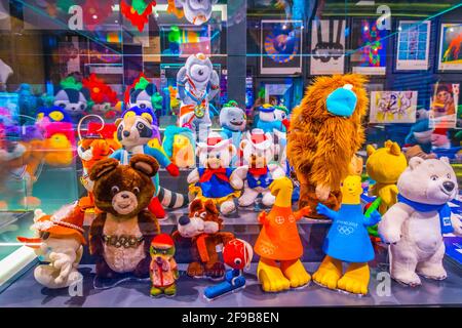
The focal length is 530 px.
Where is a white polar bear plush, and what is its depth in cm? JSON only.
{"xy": [257, 168], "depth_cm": 158.6}
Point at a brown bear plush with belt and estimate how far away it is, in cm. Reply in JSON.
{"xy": [123, 216], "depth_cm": 130.0}
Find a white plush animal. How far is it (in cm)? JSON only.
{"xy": [58, 246], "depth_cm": 127.6}
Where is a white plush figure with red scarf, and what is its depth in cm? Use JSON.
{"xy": [215, 173], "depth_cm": 155.0}
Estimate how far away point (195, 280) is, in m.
1.335
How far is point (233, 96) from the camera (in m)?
1.634
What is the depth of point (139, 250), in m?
1.309
